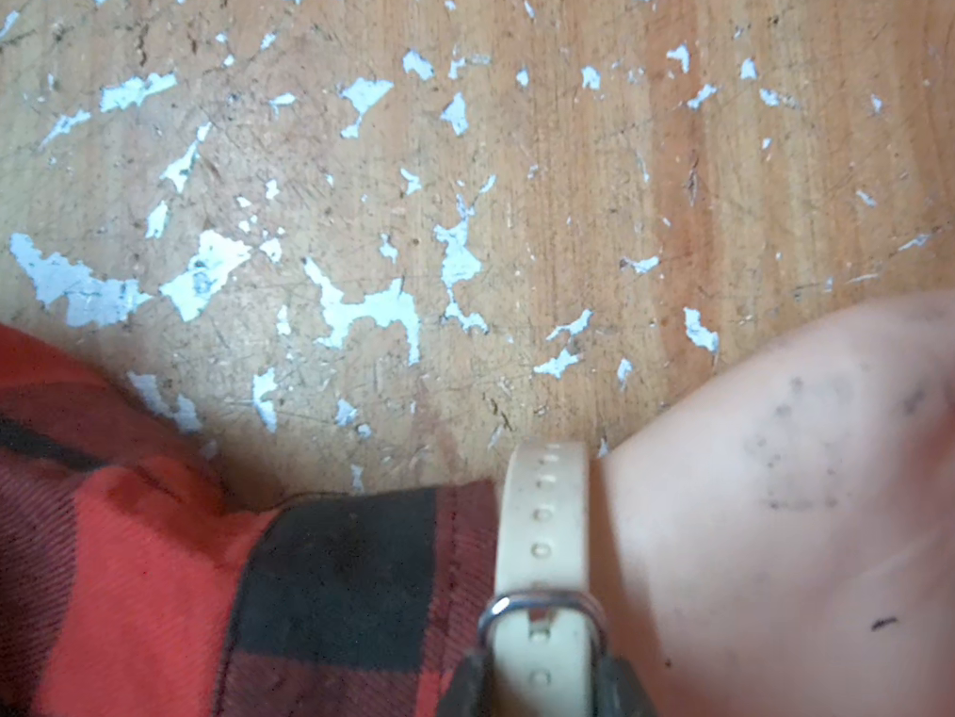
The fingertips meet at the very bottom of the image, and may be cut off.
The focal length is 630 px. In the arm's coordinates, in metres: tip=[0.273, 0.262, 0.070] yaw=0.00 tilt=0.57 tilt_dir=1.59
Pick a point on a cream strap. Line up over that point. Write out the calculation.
Cream strap: pixel (543, 618)
Where the gripper would land: (544, 700)
Gap right in the picture ≈ 0.000 m
Gap up in the picture ≈ 0.012 m
Picture right, in the arm's axes = (cos(yaw), sin(yaw)) = (cos(0.00), sin(0.00)) = (1.000, 0.000)
Picture up, in the arm's axes = (-sin(yaw), cos(yaw)) = (0.000, 1.000)
Move = gap right × picture right + gap up × picture up = 0.000 × (1.000, 0.000) + 0.012 × (0.000, 1.000) = (0.000, 0.012) m
New position = tip + move = (0.273, 0.262) + (0.000, 0.012) = (0.273, 0.274) m
Length of the move = √(0.000² + 0.012²) = 0.012 m
Lined up already (within 0.02 m)? 0.012 < 0.02, so yes
